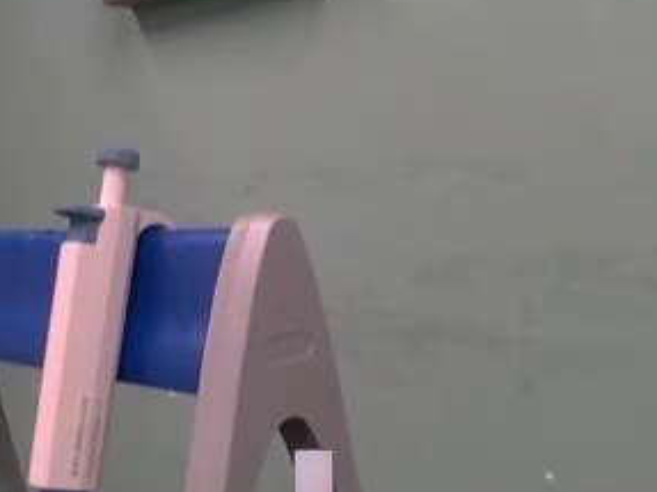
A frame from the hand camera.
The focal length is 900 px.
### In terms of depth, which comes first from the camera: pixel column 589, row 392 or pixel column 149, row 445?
Pixel column 589, row 392.

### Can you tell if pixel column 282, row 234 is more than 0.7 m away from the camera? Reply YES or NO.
NO.

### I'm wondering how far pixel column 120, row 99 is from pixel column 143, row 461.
~0.378 m.

